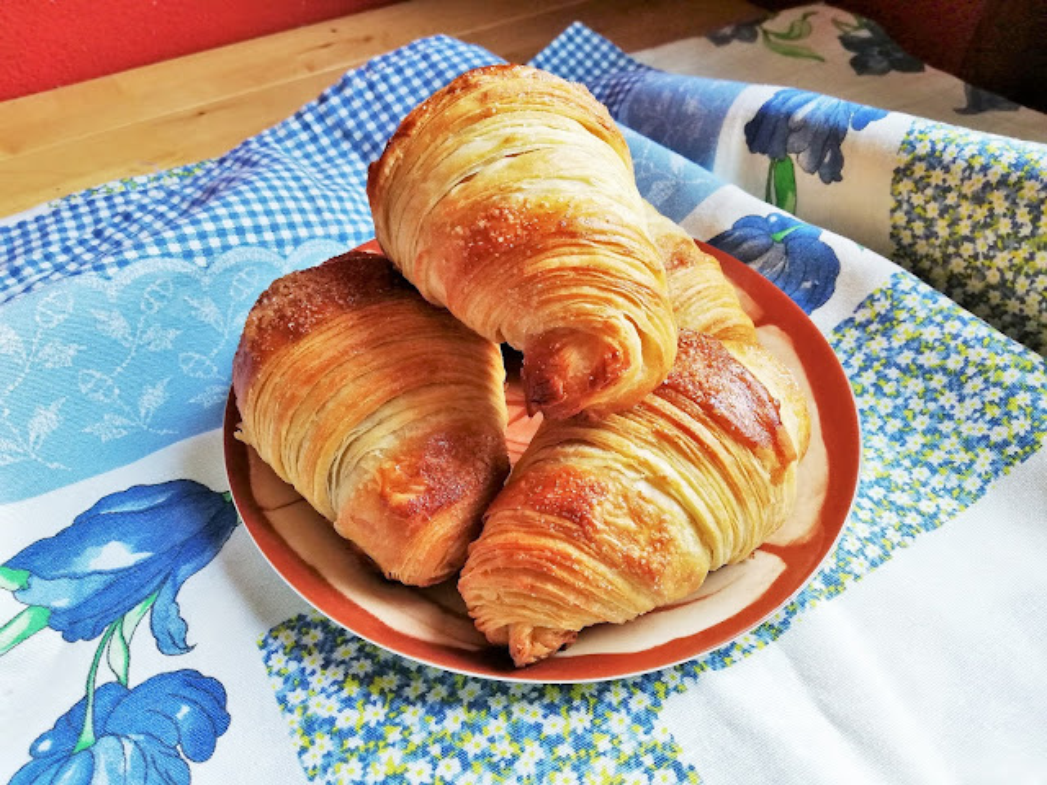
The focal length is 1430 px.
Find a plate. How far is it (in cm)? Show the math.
Pixel: (597, 645)
Edge pixels: (303, 596), (853, 478)
Span in pixels = √((853 − 303)² + (596 − 478)²) = 563 px
True span ≈ 18.5 cm
Distance from the camera = focal length × true span / span in pixels = 1430 × 18.5 / 563 = 47.0 cm
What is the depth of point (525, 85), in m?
0.476
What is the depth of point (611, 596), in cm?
44.3
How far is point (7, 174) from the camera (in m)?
0.685
